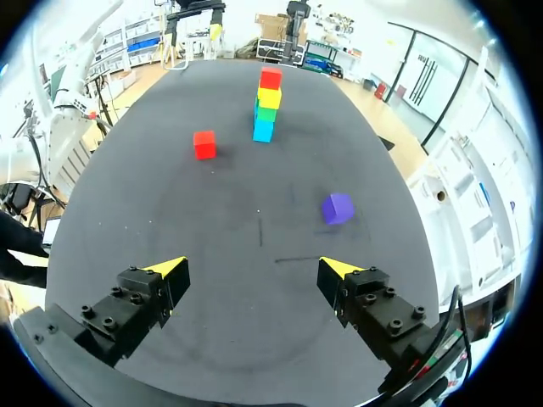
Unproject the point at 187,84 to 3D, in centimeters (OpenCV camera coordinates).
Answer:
(-21.4, -33.2, 41.6)

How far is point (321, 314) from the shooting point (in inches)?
6.16

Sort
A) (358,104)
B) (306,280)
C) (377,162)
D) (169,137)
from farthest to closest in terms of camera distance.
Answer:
(358,104) > (377,162) > (169,137) > (306,280)

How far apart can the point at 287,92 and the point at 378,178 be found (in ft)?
1.093

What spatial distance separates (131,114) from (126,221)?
0.984 feet

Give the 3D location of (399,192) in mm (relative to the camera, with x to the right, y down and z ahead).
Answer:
(275, -12, 278)

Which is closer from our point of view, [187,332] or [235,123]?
[187,332]

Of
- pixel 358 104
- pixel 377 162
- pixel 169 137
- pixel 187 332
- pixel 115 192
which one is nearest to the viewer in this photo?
pixel 187 332

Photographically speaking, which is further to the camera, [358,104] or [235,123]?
[358,104]

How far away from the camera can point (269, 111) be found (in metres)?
0.263

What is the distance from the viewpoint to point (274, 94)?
0.243 m

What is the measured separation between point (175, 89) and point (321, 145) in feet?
1.368

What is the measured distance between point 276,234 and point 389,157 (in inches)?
13.62

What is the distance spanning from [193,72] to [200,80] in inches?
3.92

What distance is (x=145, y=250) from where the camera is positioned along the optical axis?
0.559 feet

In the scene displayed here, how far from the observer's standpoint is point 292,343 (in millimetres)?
136

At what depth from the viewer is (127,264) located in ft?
0.512

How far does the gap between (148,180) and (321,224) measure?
24.7 centimetres

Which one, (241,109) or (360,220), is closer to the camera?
(360,220)

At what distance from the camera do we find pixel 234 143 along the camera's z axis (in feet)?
0.931

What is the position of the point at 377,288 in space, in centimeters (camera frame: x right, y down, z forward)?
(5.2, 4.1, 6.0)

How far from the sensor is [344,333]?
143 millimetres

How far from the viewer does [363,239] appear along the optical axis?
21.4cm
